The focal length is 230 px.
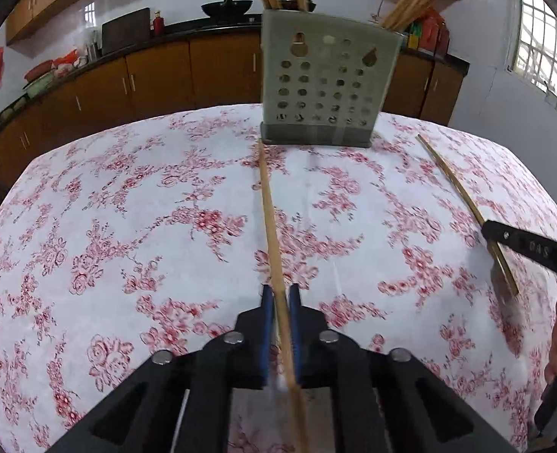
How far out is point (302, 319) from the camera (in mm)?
91

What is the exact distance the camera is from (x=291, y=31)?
14.6cm

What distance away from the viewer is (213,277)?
0.443ft

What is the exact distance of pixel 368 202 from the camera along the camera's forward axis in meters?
0.184

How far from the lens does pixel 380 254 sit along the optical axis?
0.151 metres

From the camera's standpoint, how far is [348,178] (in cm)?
20.4

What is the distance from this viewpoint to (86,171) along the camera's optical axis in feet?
0.682

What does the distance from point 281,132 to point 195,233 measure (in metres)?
0.142

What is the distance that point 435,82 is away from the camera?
45.10 inches

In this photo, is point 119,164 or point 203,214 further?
point 119,164

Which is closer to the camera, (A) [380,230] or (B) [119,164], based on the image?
(A) [380,230]

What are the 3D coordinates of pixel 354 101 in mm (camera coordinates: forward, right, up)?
(207, 78, 128)

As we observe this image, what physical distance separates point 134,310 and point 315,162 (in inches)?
7.72

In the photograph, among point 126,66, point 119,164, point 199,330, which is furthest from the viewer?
point 126,66

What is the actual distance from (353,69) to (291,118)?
0.268 feet

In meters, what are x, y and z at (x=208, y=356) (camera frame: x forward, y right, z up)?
(0.067, -0.024, -0.043)

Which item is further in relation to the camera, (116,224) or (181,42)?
(181,42)

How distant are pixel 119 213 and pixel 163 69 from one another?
1.252 metres

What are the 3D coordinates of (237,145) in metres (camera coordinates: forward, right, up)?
(0.235, -0.044, 0.086)

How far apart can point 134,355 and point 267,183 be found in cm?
15.9

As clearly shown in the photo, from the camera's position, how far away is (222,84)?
1.104 m

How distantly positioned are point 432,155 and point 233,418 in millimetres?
353

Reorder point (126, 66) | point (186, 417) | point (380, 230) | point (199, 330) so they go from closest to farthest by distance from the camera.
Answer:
point (186, 417) → point (199, 330) → point (380, 230) → point (126, 66)
